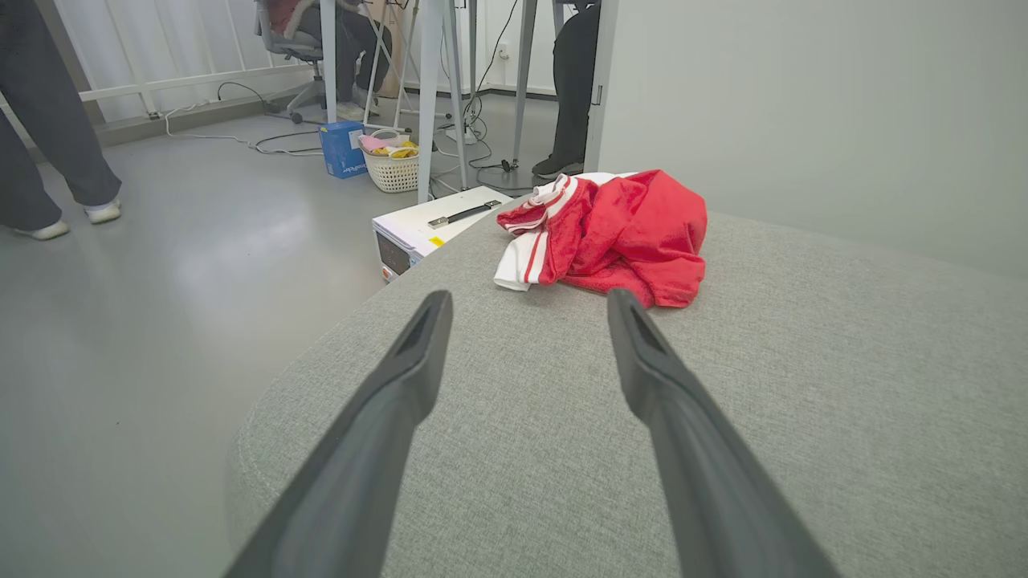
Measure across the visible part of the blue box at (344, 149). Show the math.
Real span: about 19.3 cm
Edges: (339, 122), (349, 177)
Apparent span = sqrt((349 - 339)^2 + (177 - 122)^2) = 56 px
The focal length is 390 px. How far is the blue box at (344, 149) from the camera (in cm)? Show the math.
Depth = focal length * real span / apparent span = 390 * 19.3 / 56 = 134.4 cm
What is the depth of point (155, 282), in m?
0.99
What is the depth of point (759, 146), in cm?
59.4
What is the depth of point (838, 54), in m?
0.49
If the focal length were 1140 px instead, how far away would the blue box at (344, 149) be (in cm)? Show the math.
Depth = focal length * real span / apparent span = 1140 * 19.3 / 56 = 392.9 cm
